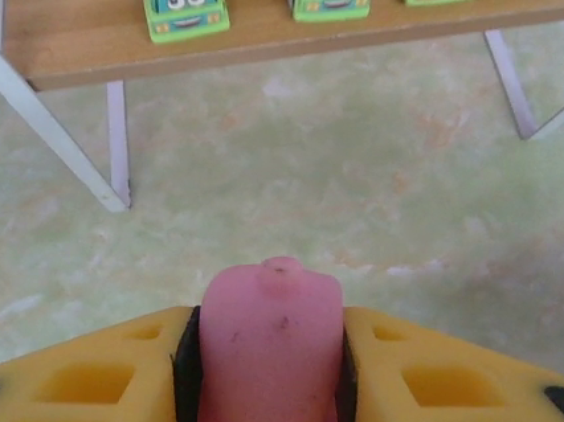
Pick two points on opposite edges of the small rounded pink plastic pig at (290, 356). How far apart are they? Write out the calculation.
Real size ≈ 2.1 cm
Edges: (202, 353), (341, 359)
Size in the image = √((341 − 202)² + (359 − 353)²) = 139 px
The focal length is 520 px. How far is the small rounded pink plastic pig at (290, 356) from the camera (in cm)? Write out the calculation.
Depth = focal length × real size / size in the image = 520 × 2.1 / 139 = 7.9 cm
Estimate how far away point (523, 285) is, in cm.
32.1
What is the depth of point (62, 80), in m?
0.20
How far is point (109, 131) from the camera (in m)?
0.36
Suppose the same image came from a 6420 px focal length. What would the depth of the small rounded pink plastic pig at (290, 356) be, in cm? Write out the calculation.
Depth = focal length × real size / size in the image = 6420 × 2.1 / 139 = 97.0 cm
